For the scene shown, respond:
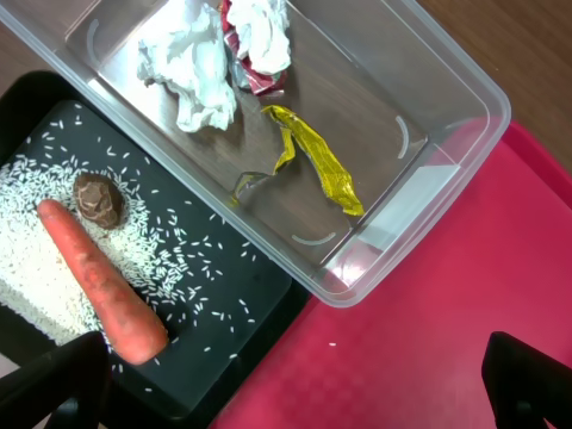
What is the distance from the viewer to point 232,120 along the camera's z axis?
31.1cm

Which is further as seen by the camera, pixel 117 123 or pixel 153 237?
pixel 153 237

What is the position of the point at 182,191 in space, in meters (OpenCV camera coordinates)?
(-0.088, -0.020, 0.333)

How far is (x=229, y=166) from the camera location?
0.337 meters

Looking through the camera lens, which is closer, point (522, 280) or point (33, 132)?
point (33, 132)

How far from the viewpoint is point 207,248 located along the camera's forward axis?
0.335 meters

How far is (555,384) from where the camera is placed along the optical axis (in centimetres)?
6.8

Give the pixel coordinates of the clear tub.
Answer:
(441, 82)

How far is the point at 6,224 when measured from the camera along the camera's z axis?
1.053 ft

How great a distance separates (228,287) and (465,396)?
244mm

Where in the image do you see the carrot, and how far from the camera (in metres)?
[103, 286], 0.302 metres

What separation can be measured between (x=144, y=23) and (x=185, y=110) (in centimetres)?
9.0

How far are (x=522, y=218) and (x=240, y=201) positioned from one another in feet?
0.872

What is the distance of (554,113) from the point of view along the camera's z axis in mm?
363

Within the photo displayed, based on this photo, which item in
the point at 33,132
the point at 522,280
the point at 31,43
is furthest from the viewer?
the point at 522,280

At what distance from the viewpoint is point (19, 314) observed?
12.67 inches

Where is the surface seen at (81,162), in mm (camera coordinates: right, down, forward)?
(-170, -43, 326)

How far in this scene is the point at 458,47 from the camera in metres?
0.249

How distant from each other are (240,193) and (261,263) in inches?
2.52
